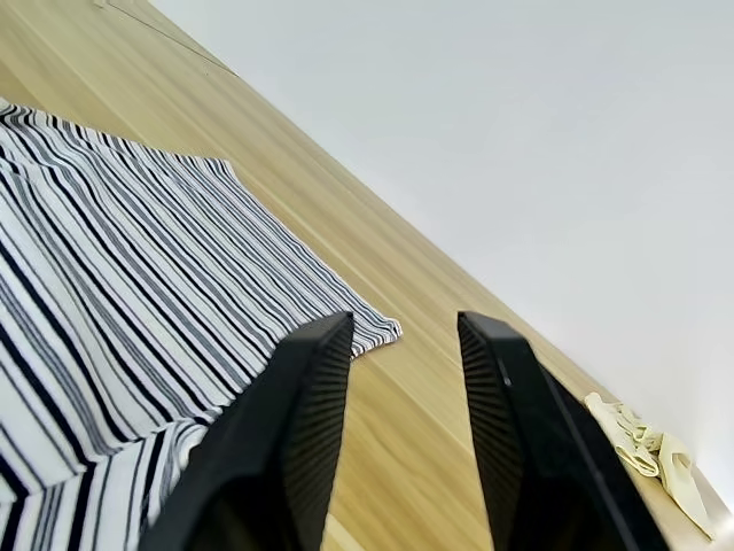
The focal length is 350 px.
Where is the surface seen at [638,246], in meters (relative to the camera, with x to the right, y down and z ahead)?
(0.457, -0.084, 0.600)

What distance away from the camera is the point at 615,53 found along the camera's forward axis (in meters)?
0.534

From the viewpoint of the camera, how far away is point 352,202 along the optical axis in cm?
58.8

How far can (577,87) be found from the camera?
56.0 centimetres

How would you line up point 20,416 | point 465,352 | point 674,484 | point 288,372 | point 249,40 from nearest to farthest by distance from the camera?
point 288,372 → point 465,352 → point 20,416 → point 674,484 → point 249,40

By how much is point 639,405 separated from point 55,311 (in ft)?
2.739

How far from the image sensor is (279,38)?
65.0cm

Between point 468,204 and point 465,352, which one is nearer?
point 465,352

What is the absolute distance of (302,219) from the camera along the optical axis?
441 mm

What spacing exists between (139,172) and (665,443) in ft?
2.508

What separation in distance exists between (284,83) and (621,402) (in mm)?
879

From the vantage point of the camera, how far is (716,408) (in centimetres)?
60.9

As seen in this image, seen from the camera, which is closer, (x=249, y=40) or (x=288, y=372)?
(x=288, y=372)

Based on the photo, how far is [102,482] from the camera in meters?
0.131

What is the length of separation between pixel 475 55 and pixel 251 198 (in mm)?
461

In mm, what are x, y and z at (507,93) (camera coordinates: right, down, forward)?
(227, -340, 588)

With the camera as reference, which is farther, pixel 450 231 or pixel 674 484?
pixel 450 231

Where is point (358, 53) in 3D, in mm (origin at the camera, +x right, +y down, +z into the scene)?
(-26, -436, 630)

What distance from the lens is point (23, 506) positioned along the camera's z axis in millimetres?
112

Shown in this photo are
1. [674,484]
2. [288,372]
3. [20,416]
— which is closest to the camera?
[288,372]

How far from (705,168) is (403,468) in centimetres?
67.3

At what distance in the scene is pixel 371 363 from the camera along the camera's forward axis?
313mm

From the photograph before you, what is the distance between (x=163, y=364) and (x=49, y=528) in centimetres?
8.5
